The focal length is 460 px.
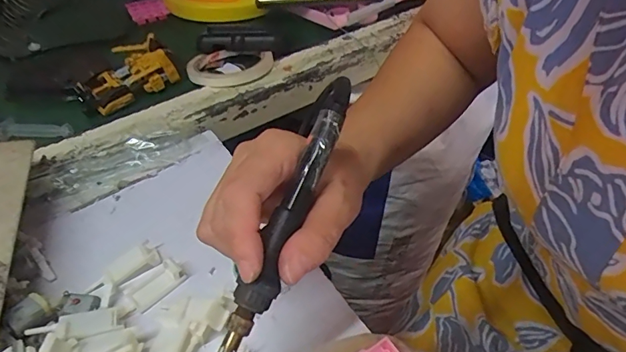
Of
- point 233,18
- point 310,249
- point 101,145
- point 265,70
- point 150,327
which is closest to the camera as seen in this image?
point 310,249

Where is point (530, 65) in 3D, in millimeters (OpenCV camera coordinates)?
(114, -58, 239)

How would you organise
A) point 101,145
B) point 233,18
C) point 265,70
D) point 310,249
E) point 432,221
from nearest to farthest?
point 310,249
point 101,145
point 265,70
point 233,18
point 432,221

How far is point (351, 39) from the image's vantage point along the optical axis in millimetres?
572

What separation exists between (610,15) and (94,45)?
561mm

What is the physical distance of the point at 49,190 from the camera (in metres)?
0.42

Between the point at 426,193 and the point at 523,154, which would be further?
the point at 426,193

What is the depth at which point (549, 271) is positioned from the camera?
33.3cm

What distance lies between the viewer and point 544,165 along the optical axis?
0.24 m

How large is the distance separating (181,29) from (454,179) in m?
0.47

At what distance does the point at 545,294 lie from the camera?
365mm

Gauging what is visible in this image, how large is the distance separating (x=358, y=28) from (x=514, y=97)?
14.37 inches

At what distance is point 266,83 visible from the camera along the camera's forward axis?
51.0 centimetres

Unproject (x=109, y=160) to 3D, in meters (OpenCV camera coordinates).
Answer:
(-0.194, -0.015, 0.434)

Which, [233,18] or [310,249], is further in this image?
[233,18]

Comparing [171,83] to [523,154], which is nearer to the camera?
[523,154]

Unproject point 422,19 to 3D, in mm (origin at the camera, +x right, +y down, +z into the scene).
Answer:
(100, -143, 418)

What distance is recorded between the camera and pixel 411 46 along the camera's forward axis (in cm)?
41.1

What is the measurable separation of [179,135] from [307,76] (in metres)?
0.16

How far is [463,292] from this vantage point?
0.40 meters

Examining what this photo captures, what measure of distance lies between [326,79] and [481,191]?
0.47 m

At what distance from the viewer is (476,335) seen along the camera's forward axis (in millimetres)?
375

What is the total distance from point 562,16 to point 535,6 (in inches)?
0.62
